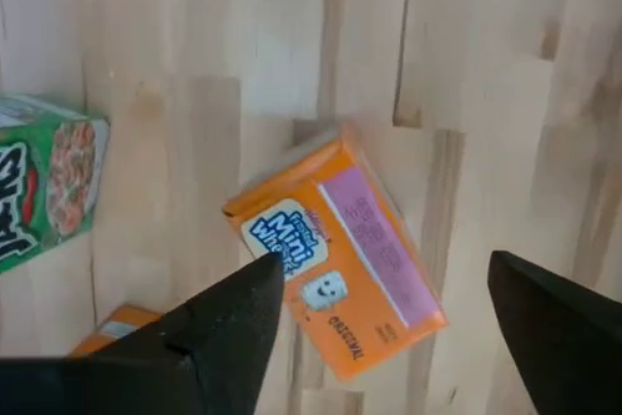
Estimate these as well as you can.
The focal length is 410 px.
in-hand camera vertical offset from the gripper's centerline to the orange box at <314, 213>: Up 1 cm
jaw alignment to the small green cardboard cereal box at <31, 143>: Left 15 cm; up 2 cm
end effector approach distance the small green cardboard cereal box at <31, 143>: 8 cm
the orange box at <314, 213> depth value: 12 cm
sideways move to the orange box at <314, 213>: Left 2 cm
